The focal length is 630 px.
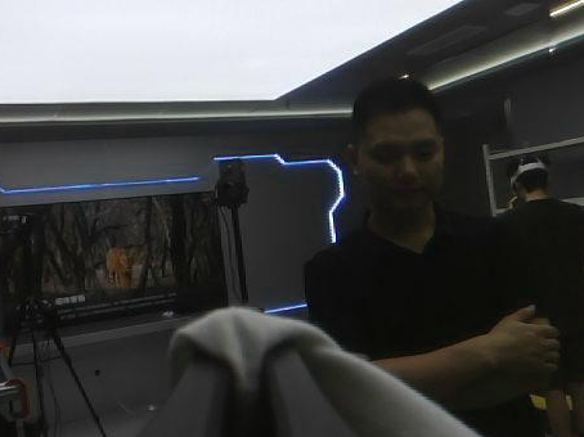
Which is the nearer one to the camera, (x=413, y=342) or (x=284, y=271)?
(x=413, y=342)

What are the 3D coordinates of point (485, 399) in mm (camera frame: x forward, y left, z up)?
(890, -260, -245)

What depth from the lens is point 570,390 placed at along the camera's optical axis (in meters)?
2.714

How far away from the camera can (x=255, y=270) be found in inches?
155.69

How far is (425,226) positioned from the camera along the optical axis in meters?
1.045

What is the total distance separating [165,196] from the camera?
3691 mm

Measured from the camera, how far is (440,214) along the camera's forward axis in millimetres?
1085

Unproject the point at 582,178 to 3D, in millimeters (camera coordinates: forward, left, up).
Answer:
(3634, -1575, 223)

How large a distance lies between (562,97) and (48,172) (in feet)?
9.459

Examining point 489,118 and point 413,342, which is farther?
point 489,118

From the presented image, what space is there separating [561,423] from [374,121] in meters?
2.190

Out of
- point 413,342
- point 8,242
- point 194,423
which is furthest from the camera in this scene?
point 8,242

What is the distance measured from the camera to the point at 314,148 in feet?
13.902

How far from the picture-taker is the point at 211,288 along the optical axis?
146.78 inches

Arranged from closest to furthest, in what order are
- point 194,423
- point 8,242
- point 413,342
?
point 194,423, point 413,342, point 8,242

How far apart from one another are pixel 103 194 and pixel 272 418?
11.827ft

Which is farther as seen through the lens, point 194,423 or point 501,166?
point 501,166

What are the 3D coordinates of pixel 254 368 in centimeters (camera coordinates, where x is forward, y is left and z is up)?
(10.4, 0.6, -2.5)

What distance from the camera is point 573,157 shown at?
144.24 inches

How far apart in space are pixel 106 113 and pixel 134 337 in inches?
49.31

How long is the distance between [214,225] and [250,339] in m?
3.716

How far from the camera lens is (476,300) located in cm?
102.2

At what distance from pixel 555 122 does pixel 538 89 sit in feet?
0.735
